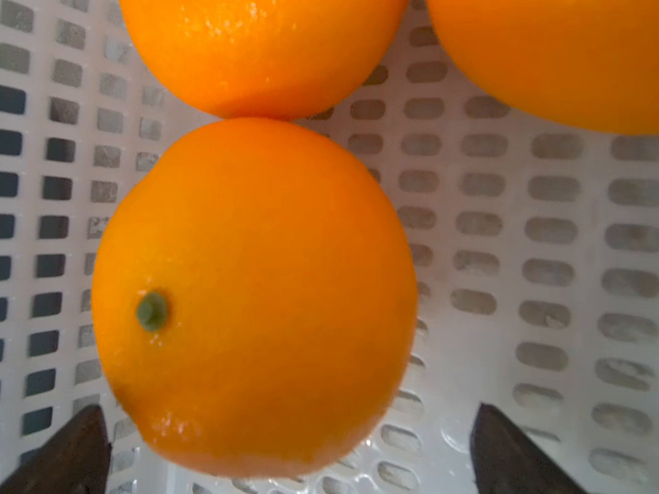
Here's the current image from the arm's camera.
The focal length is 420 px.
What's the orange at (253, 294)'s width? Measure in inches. Around 2.7 in, I'd say.
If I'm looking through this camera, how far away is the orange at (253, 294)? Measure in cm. It's 7.3 cm away.
